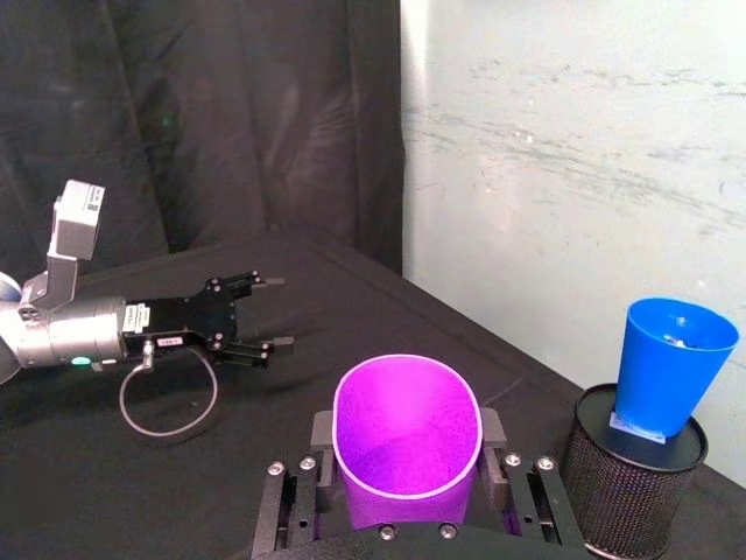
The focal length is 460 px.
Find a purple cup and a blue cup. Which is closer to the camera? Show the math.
Purple cup: at (409, 432), depth: about 17.4 cm
Blue cup: at (669, 361), depth: about 28.0 cm
Depths: 17.4 < 28.0
Answer: purple cup
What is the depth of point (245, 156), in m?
0.820
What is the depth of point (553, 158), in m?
0.753
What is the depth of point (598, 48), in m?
0.641
